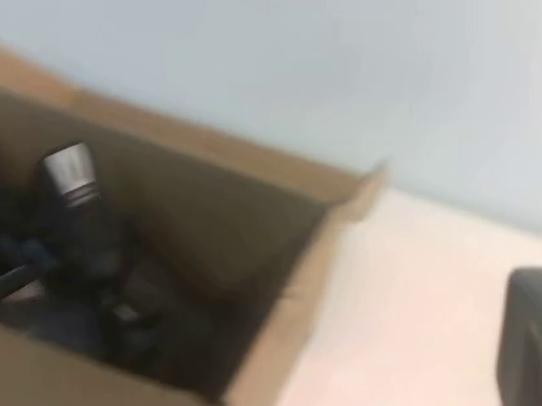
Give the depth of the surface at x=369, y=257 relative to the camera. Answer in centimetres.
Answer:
70.4 centimetres
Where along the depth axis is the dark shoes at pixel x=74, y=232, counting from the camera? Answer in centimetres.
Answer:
51.5 centimetres
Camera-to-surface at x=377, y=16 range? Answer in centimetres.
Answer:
76.0 centimetres
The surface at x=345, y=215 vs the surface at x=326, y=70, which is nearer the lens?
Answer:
the surface at x=345, y=215
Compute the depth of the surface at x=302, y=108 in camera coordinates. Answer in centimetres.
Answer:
83.2 centimetres
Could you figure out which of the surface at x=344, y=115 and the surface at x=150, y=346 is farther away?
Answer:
the surface at x=344, y=115
